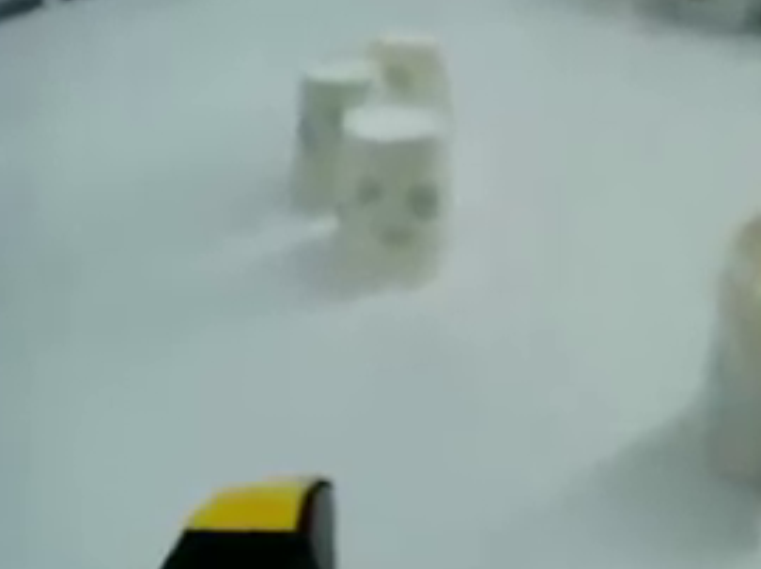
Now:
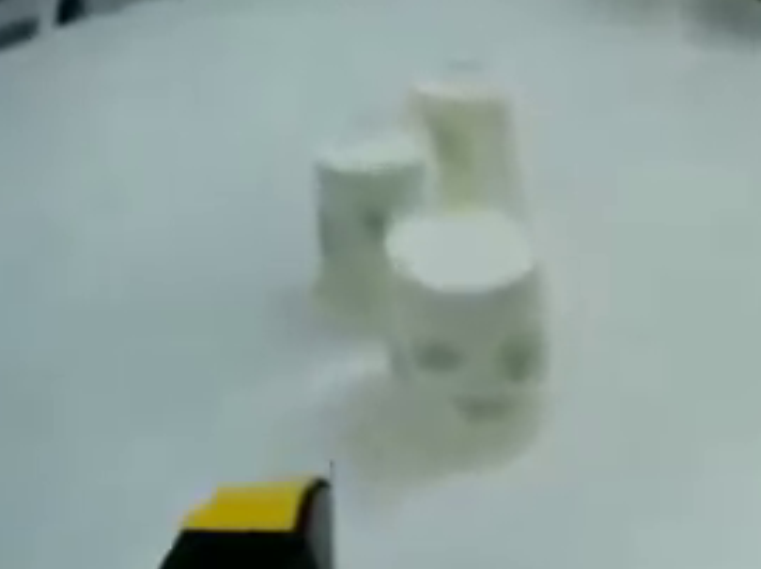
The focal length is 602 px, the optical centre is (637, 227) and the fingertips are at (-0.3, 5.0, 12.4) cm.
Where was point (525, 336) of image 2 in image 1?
[428, 182]
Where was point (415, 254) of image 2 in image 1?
[360, 123]
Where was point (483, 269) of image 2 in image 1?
[402, 131]
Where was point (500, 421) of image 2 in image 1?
[409, 249]
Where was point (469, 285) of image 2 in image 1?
[391, 138]
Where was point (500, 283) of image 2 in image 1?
[411, 137]
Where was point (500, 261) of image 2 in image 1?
[414, 128]
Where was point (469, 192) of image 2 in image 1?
[407, 102]
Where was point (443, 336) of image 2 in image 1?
[372, 175]
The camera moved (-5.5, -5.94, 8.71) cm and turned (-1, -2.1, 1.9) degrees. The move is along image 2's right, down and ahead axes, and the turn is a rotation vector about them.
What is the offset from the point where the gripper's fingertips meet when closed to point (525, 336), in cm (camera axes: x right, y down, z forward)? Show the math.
In image 1: (428, 182)
Lens distortion: small
With the camera's turn undone = (428, 182) rotated by (1, 2.1, -1.9) degrees = (451, 179)
Parallax in y = 179 − 336 = -157 px
Pixels from centre = 179 − 227 = -48 px
Depth = (focal length × move down − pixels from centre × move ahead) ÷ parallax = (602 × (-5.94) − (-48) × 8.71) ÷ (-157) = (-3575.88 − (-418.08)) ÷ (-157) = -3157.8 ÷ (-157) = 20.1 cm
Right of the camera = (x − centre x) × depth ÷ focal length = (525 − 637) × 20.1 ÷ 602 = -3.7 cm
Down from the camera = (y − centre y) × depth ÷ focal length = (336 − 227) × 20.1 ÷ 602 = 3.6 cm
From the fingertips = (right, down, depth) − fingertips = (-3.7, 3.6, 20.1) − (-0.3, 5.0, 12.4) = (-3.4, -1.4, 7.7) cm
If I closed now, would that point be between the fingertips? no
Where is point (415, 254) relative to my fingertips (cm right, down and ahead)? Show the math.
In image 1: (360, 123)
Lens distortion: too large to triangulate
Depth by eye ≈ 18.3 cm
Right of the camera ≈ -7.1 cm
Down from the camera ≈ 0.9 cm
From the fingertips = (right, down, depth) − fingertips = (-7.1, 0.9, 18.3) − (-0.3, 5.0, 12.4) = (-6.8, -4.1, 5.9) cm
If I closed now, would that point be between the fingertips? no
